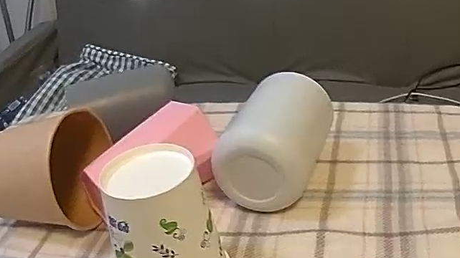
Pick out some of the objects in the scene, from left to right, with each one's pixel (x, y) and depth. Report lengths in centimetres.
1. pink box: [185, 125], 31.3 cm
2. grey plastic bottle: [265, 159], 28.7 cm

